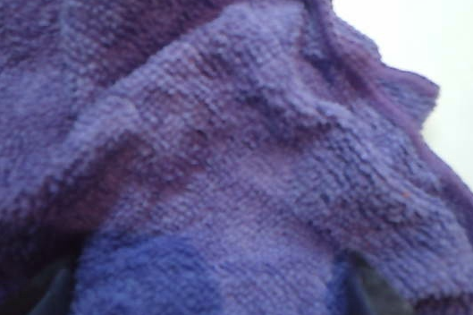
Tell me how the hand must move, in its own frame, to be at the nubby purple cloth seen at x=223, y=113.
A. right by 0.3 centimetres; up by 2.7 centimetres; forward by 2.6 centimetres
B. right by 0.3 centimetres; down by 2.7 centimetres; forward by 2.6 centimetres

A.

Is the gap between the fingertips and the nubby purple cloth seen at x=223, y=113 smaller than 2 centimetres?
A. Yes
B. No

B.

